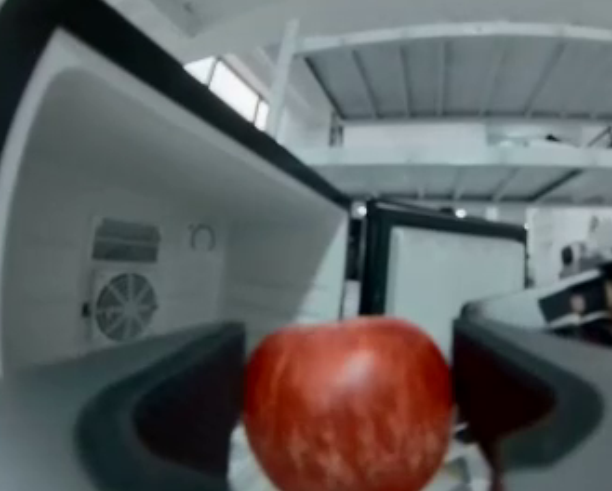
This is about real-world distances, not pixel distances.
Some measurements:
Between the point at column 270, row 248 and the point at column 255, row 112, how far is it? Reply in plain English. A straight line from the point at column 255, row 112 to the point at column 270, row 248 would be 5551 mm long.
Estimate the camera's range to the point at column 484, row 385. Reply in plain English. The point at column 484, row 385 sits 67 mm from the camera.
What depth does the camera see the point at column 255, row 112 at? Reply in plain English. From the lens, the point at column 255, row 112 is about 5216 mm away.
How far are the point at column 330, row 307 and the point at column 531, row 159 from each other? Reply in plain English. The segment joining the point at column 330, row 307 and the point at column 531, row 159 has a length of 592 mm.
